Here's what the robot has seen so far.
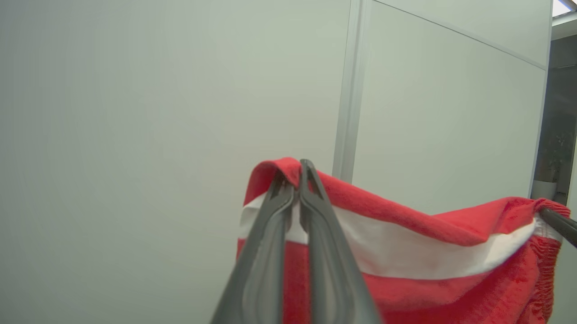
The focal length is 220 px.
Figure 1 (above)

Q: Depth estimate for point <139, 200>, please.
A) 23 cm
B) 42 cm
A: B
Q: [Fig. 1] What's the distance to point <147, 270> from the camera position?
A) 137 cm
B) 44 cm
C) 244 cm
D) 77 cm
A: B
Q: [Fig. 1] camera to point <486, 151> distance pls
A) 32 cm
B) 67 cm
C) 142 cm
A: B
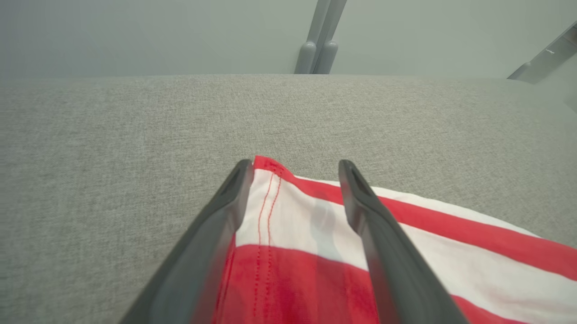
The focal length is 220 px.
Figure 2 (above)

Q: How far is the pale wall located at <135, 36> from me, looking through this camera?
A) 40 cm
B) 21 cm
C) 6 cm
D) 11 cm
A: A
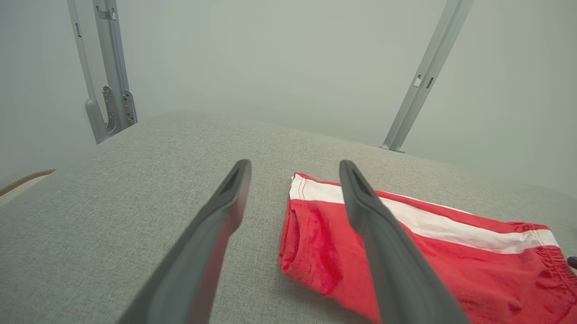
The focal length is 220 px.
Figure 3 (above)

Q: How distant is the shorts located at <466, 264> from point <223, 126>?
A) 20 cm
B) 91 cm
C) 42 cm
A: C
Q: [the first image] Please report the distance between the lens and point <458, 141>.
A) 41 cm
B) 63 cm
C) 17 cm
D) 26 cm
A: B
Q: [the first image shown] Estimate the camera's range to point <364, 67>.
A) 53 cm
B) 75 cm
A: A
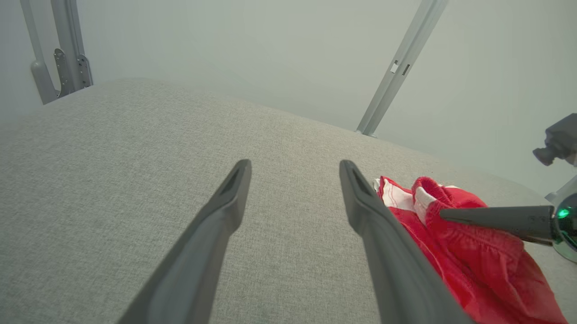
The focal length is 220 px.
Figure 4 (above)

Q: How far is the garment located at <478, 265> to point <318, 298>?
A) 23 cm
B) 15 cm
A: B
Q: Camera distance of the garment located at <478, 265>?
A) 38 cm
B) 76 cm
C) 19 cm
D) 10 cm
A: C
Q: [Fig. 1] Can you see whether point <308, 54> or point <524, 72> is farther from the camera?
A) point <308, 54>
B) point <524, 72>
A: B
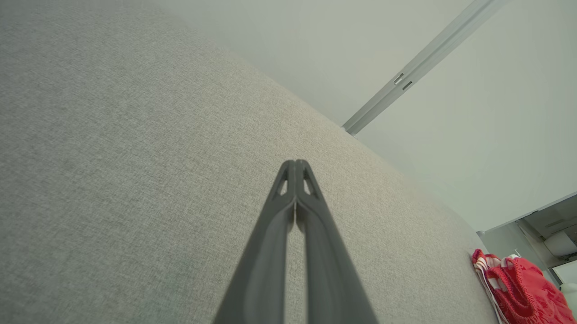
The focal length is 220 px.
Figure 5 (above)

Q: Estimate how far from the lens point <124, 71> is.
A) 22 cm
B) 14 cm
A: A
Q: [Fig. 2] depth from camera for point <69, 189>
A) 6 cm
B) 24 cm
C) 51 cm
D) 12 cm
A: D
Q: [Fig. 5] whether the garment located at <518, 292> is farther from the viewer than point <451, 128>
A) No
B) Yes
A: A
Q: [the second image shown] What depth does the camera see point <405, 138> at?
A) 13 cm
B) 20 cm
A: B
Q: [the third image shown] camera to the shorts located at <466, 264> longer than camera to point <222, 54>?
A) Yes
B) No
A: B
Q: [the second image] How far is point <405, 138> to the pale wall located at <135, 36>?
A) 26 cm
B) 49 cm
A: B
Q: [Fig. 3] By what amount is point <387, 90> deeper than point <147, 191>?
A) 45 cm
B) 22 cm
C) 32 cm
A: A
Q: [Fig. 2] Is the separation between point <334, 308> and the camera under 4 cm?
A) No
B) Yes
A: A
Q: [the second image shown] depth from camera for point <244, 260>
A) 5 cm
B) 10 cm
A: B
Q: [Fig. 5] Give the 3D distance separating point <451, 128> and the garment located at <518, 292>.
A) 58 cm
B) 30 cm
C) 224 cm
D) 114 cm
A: A
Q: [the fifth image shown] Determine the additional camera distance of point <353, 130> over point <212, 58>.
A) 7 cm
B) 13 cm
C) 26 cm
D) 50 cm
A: D
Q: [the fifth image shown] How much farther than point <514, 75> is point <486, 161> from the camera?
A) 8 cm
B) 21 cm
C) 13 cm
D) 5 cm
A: B
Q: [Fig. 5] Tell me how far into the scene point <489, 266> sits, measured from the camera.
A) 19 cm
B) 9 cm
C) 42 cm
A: C
